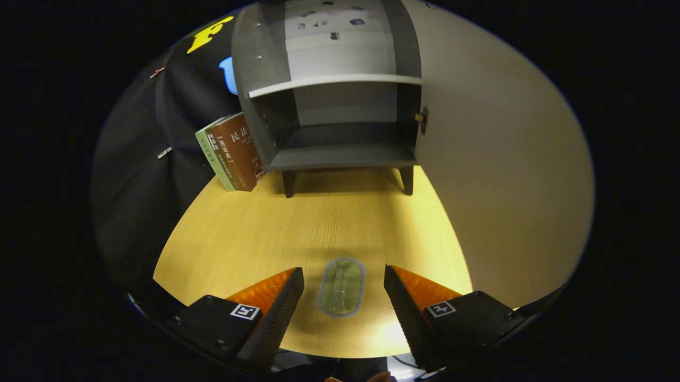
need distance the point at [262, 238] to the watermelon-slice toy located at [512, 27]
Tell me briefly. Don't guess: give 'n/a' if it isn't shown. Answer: n/a
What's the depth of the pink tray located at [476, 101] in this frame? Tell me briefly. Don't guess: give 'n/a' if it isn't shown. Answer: n/a
Kindly provide the distance between the grey cabinet located at [340, 106] and the point at [441, 145]. Tell me briefly. Don't guess: give 'n/a' if it isn't shown. Answer: They're about 0.469 meters apart.
Out of the point at [420, 121] and the point at [443, 228], which is closer in? Tell me briefly. Answer: The point at [420, 121] is closest.
Can you tell how far the point at [476, 179] is from the camera? Tell me briefly. Answer: 0.153 meters.
